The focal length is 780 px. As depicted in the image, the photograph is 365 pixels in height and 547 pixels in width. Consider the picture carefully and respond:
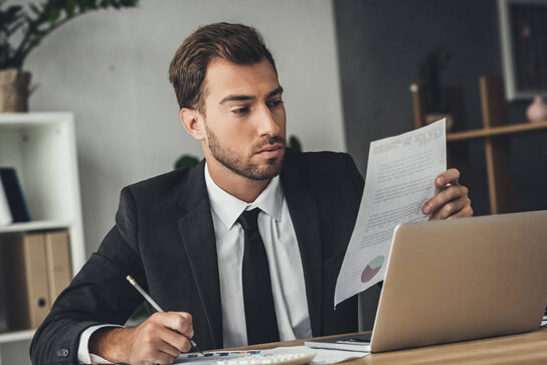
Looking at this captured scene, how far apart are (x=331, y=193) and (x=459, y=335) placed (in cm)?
69

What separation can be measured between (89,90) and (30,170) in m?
0.44

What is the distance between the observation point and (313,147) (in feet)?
12.9

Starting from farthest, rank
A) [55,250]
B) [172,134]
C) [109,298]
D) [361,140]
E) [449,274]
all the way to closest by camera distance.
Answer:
[361,140], [172,134], [55,250], [109,298], [449,274]

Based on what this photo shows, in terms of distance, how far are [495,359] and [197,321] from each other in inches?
30.5

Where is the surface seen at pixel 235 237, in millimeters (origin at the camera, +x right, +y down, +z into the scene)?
(-86, 126, 1791)

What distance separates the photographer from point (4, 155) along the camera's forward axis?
3256mm

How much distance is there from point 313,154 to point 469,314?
82 cm

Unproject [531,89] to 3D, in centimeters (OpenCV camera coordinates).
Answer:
(162, -58, 492)

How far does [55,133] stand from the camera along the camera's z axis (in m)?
3.17

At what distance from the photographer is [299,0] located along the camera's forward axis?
395cm

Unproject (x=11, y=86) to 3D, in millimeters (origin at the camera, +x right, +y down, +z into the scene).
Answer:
(-1024, -374, 3070)

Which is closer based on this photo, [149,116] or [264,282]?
[264,282]

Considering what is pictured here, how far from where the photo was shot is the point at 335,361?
1163mm

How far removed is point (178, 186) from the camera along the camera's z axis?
1888mm

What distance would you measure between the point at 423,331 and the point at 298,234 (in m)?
0.61

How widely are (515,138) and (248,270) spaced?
3.65 metres

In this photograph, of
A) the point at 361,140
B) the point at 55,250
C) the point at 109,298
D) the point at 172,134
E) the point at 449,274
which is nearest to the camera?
the point at 449,274

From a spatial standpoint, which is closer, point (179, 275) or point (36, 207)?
point (179, 275)

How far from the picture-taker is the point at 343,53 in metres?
4.28

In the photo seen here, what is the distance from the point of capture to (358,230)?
1412 mm

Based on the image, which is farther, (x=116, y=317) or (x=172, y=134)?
(x=172, y=134)

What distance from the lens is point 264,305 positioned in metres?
1.72
